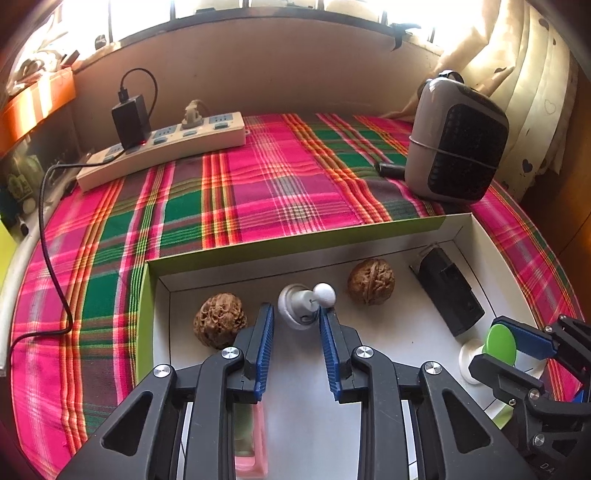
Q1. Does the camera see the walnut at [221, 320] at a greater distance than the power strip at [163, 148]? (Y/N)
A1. N.

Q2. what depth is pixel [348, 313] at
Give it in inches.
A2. 5.2

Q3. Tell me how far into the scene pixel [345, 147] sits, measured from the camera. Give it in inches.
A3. 10.7

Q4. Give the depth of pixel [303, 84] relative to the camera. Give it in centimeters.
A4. 35.5

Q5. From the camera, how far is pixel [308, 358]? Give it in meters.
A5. 0.114

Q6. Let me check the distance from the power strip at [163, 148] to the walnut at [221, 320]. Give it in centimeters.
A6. 23.5

